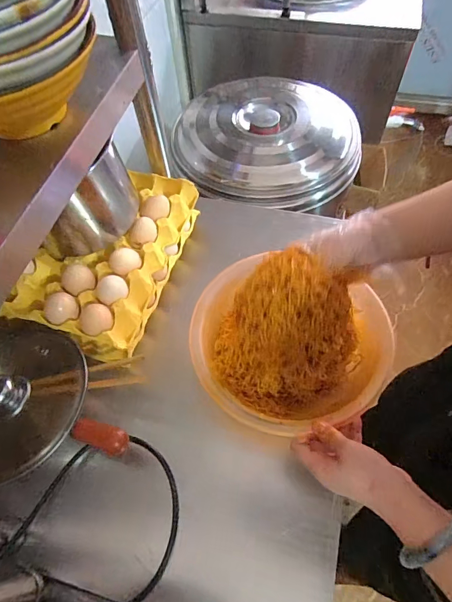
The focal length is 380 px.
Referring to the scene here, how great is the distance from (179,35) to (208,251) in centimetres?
73.5

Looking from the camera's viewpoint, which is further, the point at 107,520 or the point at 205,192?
the point at 205,192

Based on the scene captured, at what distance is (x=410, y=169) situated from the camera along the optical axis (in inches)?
71.34

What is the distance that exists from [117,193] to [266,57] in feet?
2.628

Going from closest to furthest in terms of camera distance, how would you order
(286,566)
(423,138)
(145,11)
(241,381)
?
(241,381) < (286,566) < (145,11) < (423,138)

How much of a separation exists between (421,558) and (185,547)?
0.408 meters

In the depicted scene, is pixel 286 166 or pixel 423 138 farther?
pixel 423 138

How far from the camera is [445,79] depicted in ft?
5.159

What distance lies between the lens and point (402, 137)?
1.755 m

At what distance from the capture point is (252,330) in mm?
365

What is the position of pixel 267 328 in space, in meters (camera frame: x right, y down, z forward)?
(0.039, 0.026, 0.356)

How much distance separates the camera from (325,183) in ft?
2.497

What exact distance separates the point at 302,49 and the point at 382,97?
27.3 cm

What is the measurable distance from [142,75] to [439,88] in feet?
5.334

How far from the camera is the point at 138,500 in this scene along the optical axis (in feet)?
2.278

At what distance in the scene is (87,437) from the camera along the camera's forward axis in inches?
16.44

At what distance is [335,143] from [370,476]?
718 millimetres

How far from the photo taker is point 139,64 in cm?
47.3

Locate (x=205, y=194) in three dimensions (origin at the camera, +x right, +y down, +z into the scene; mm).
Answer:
(-40, -214, 759)

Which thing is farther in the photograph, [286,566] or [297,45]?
[297,45]

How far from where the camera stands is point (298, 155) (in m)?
0.771

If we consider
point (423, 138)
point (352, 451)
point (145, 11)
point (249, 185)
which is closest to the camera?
point (352, 451)

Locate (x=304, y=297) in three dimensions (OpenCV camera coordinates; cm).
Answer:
(7.1, -0.3, 34.3)
